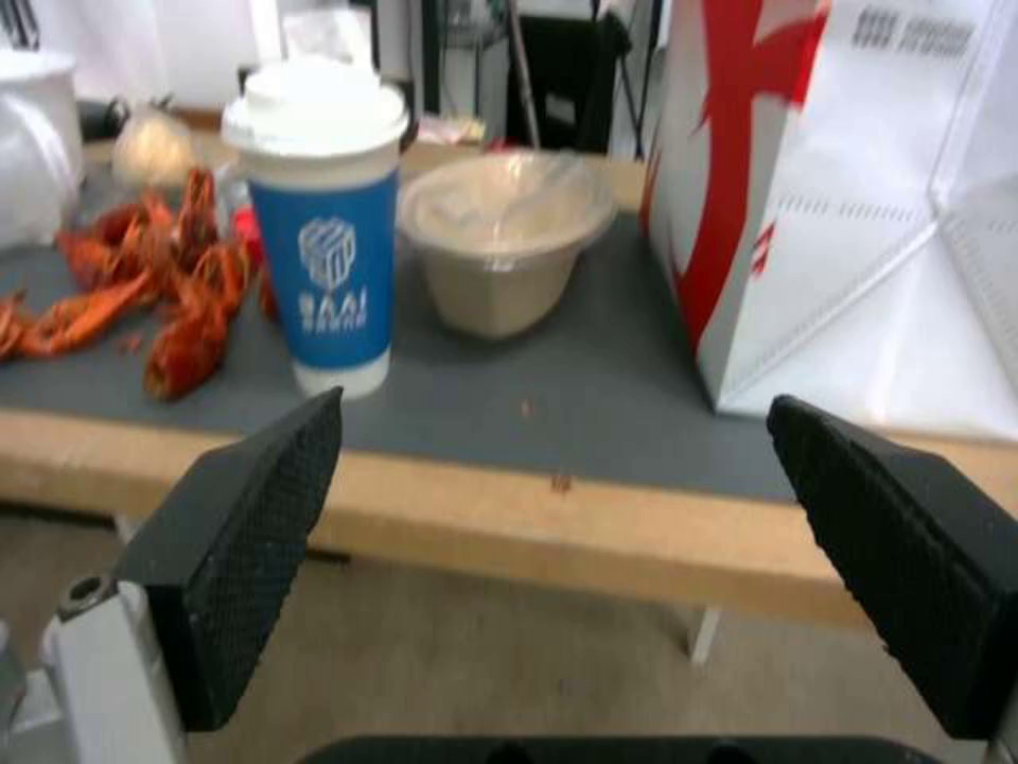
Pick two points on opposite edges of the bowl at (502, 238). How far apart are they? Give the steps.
Actual size ≈ 14.8 cm
Edges: (425, 274), (610, 189)
Size in pixels = √((610 - 425)² + (274 - 189)²) = 204 px
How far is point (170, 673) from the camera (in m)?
0.071
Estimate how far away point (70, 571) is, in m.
1.192
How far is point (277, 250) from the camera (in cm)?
26.2
